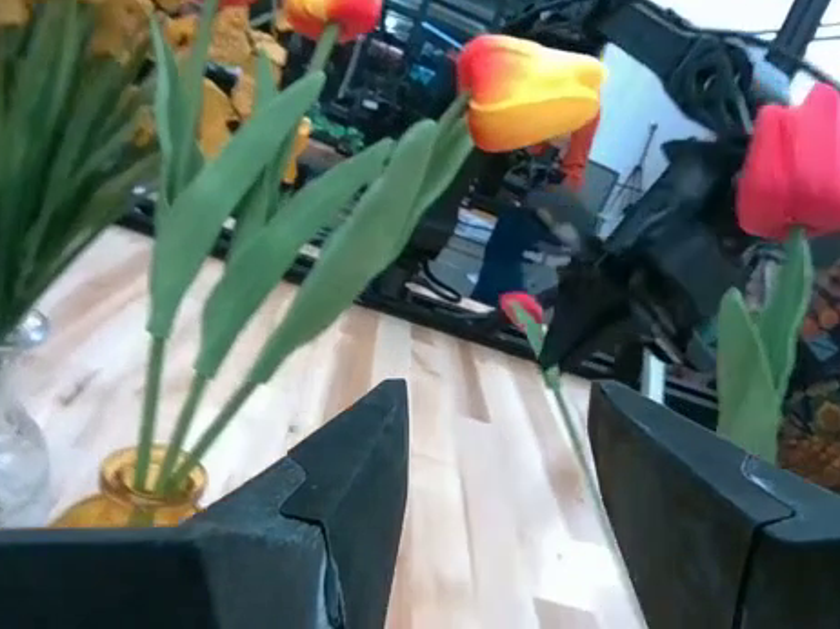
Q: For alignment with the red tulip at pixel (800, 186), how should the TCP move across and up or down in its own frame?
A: 9.0 centimeters to the right and 3.1 centimeters up.
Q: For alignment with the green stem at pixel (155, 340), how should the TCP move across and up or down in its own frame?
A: 11.2 centimeters to the left and 2.5 centimeters down.
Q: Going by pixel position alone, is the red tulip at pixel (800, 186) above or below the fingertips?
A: Above.
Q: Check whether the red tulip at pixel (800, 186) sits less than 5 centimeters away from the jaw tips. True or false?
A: False.
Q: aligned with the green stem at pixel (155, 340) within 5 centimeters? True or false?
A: False.
